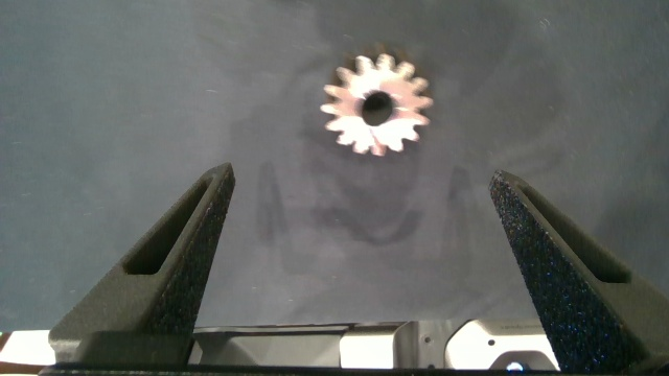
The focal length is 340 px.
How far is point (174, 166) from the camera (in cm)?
18.1
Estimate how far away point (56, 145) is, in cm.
17.6
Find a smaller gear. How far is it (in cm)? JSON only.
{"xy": [377, 106], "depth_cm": 14.4}
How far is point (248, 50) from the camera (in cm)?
14.6
